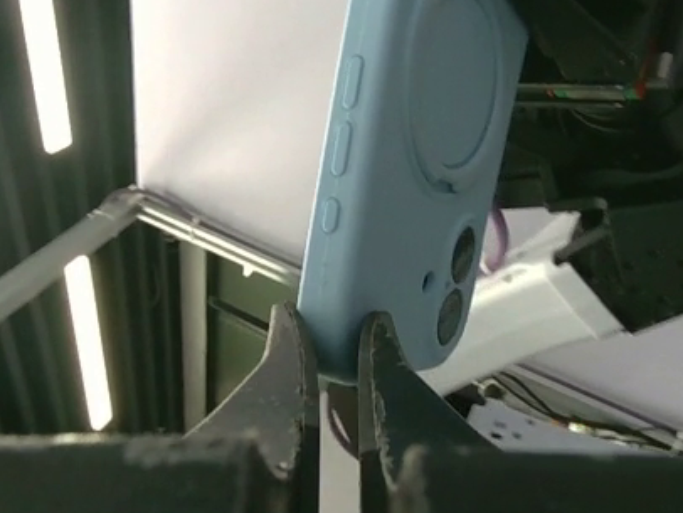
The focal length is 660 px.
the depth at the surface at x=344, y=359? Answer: 13.8 cm
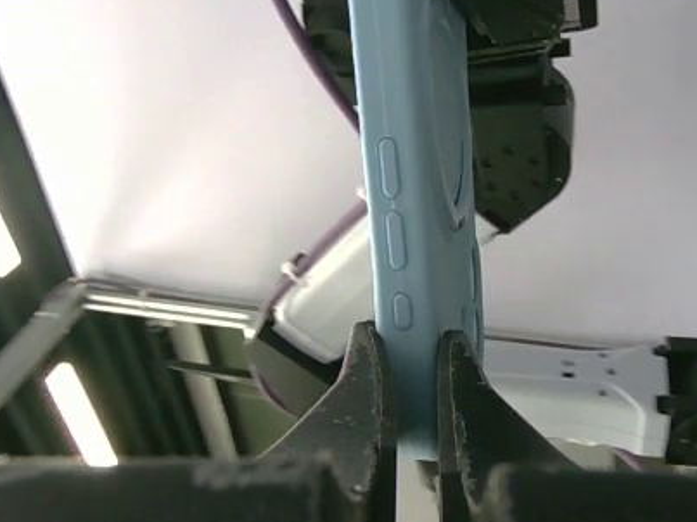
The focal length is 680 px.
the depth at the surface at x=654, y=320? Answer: 80.6 cm
